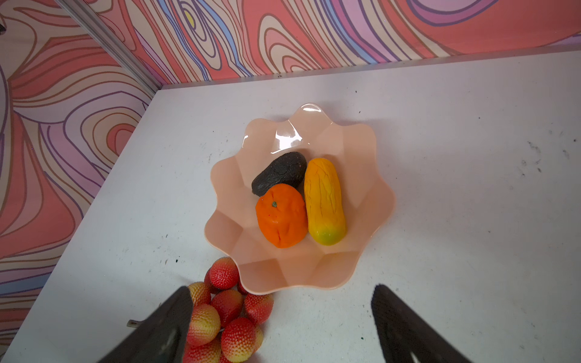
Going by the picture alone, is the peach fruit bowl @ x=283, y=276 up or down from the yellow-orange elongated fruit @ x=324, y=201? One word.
down
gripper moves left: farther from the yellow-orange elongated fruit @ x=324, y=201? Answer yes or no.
Yes
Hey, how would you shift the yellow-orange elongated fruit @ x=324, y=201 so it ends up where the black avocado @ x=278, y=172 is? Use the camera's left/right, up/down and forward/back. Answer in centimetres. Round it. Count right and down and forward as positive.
-6, -4, 4
